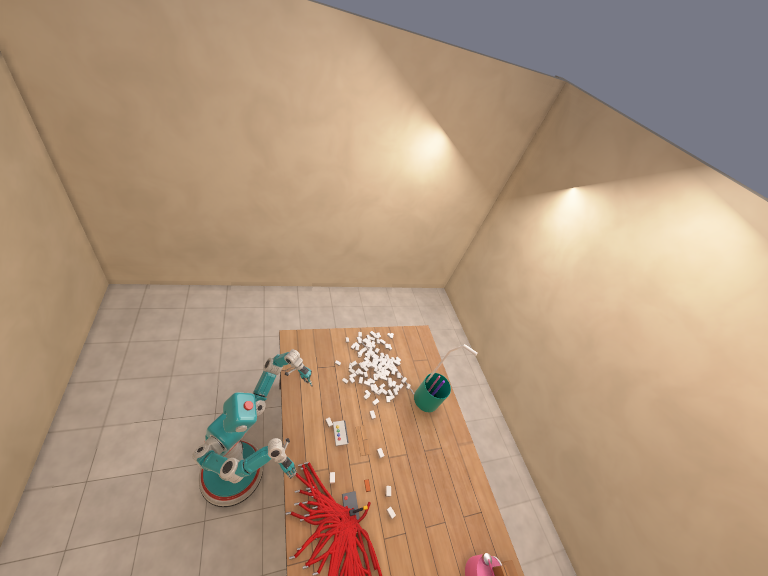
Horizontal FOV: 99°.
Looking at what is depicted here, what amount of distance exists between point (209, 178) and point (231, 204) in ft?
0.86

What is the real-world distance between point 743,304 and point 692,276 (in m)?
0.25

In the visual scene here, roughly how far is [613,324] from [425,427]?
1.45 m

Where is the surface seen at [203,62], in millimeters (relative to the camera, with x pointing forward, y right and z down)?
(1987, -1097, -1371)

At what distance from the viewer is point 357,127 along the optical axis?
2487mm

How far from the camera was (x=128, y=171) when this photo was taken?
234.9 centimetres

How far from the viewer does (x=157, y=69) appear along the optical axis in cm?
196.2

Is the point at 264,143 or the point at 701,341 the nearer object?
the point at 701,341

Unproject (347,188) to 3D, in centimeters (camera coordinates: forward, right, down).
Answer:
(285.9, -31.9, -87.0)

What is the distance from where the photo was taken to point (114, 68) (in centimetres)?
191.4

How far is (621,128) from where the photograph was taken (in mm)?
2187

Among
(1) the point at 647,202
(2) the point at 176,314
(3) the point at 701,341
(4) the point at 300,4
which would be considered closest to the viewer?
(3) the point at 701,341

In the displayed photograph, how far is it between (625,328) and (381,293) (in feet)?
7.88

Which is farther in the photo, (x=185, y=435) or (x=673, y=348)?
(x=185, y=435)

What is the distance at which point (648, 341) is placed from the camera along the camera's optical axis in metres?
2.02

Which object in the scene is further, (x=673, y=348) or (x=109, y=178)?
(x=109, y=178)

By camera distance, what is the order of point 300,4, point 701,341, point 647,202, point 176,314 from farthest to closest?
point 176,314 > point 647,202 > point 300,4 > point 701,341

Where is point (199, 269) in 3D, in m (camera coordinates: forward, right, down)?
(3.149, -1.777, -0.178)

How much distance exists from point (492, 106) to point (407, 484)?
9.107 feet

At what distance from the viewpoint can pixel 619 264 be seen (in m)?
2.19

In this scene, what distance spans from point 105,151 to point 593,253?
136.89 inches

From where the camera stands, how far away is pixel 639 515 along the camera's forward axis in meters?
2.06

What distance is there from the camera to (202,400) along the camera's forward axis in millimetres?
2577
